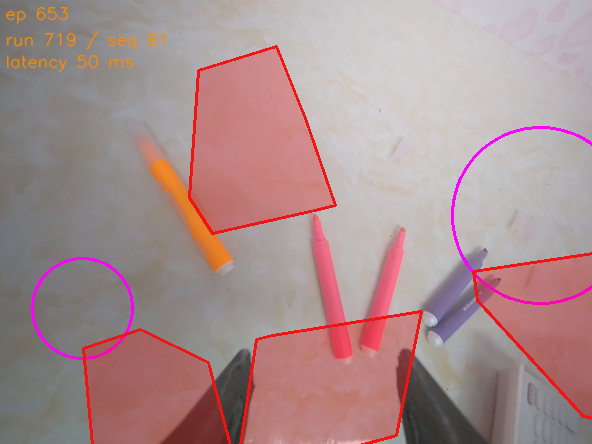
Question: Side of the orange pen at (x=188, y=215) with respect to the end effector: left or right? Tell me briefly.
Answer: Left, I think.

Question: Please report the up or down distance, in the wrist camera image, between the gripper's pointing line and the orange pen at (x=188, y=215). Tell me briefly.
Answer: Just 6mm up.

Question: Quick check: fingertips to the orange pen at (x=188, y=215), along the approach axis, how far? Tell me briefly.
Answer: Approximately 113mm.

